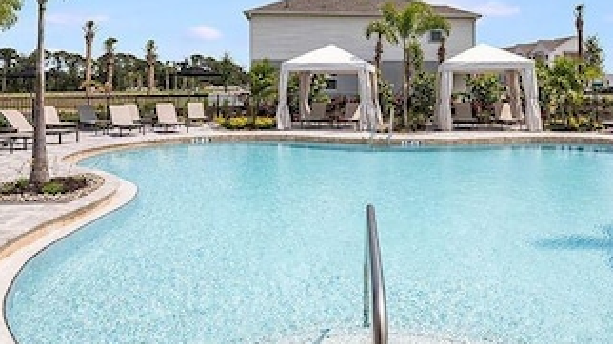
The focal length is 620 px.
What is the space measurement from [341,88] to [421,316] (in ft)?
88.9

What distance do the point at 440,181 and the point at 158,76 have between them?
71.0m

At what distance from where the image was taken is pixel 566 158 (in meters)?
15.1

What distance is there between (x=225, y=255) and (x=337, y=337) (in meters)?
2.62

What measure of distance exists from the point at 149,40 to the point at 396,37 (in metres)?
43.6

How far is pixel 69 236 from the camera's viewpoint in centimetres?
797

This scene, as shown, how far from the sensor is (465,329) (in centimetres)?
521

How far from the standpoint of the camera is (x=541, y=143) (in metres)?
17.7

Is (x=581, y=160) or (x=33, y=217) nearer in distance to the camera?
(x=33, y=217)

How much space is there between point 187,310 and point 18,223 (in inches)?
125

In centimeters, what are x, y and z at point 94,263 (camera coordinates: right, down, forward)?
(-231, 99, 722)

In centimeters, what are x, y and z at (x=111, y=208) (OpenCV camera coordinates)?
(-285, 51, 956)

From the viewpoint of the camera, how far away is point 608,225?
8272 mm

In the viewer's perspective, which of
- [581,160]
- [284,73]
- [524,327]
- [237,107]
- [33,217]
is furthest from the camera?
[237,107]

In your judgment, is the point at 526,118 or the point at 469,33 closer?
the point at 526,118

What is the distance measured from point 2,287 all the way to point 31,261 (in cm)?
105

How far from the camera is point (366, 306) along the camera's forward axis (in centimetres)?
473

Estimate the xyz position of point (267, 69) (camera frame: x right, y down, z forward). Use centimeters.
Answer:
(-144, -395, 2358)

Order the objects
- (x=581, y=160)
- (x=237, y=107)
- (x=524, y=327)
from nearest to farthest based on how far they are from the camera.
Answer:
(x=524, y=327) → (x=581, y=160) → (x=237, y=107)

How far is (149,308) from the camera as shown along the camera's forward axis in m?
5.84

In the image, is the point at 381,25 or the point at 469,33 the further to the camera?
the point at 469,33

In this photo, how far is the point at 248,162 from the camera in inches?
608

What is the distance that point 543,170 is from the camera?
528 inches
